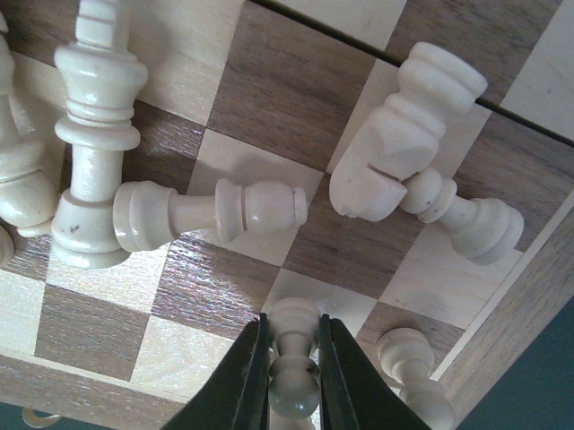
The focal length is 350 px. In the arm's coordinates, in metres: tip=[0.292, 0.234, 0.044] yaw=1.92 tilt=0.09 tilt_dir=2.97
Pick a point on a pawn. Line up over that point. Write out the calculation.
Pawn: pixel (485, 227)
Going straight down, the gripper lands at: (293, 338)
Error right in the image ≈ 0.043 m
Error up in the image ≈ 0.034 m
Image right, in the arm's axes = (cos(yaw), sin(yaw)) = (cos(1.92), sin(1.92)) = (-0.342, 0.940)
Image up, in the arm's axes = (-sin(yaw), cos(yaw)) = (-0.940, -0.342)
Move = error right · image right + error up · image up = 0.043 · (-0.342, 0.940) + 0.034 · (-0.940, -0.342) = (-0.047, 0.029) m
Target = tip + move = (0.292, 0.234) + (-0.047, 0.029) = (0.245, 0.263) m
Length of the move = √((-0.047)² + 0.029²) = 0.055 m
Lined up to begin with (within 0.02 m)? 0.055 ≥ 0.02, so no
